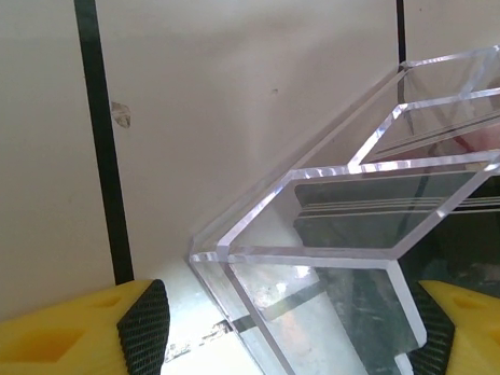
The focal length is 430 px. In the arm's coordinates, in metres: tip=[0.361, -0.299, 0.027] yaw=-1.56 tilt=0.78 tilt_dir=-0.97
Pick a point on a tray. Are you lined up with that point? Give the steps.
Tray: at (367, 176)
Where the gripper would land if lowered straight down: (285, 299)
Gap right in the image ≈ 0.019 m
Gap up in the image ≈ 0.026 m
Image right, in the arm's axes = (cos(yaw), sin(yaw)) = (cos(-1.56), sin(-1.56)) = (0.011, -1.000)
Image up, in the arm's axes = (-sin(yaw), cos(yaw)) = (1.000, 0.011)
Move = gap right × image right + gap up × image up = 0.019 × (0.011, -1.000) + 0.026 × (1.000, 0.011) = (0.026, -0.019) m
Target = tip + move = (0.361, -0.299) + (0.026, -0.019) = (0.387, -0.318) m
Length of the move = √(0.026² + (-0.019)²) = 0.032 m
Lined up (within 0.02 m)? 0.032 ≥ 0.02, so no
